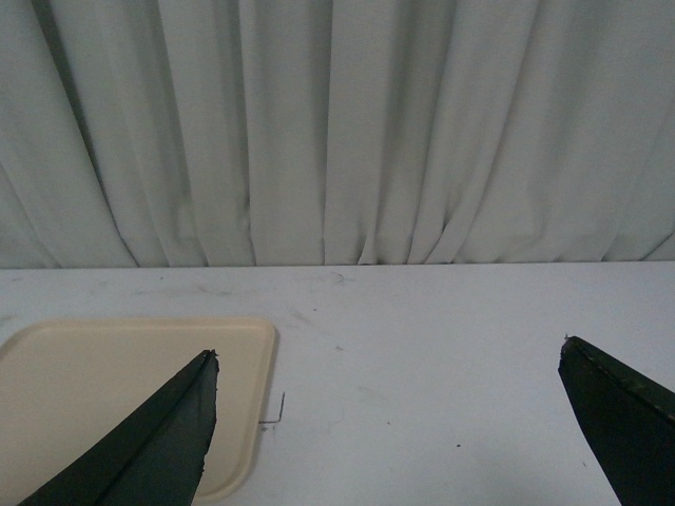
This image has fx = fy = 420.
Of point (70, 216) and point (259, 363), the one nearer the lens is point (259, 363).
Measured point to point, point (374, 33) and the plate seen at (95, 389) are 466 millimeters apart.
The plate seen at (95, 389) lies at roughly 430 millimeters from the camera.
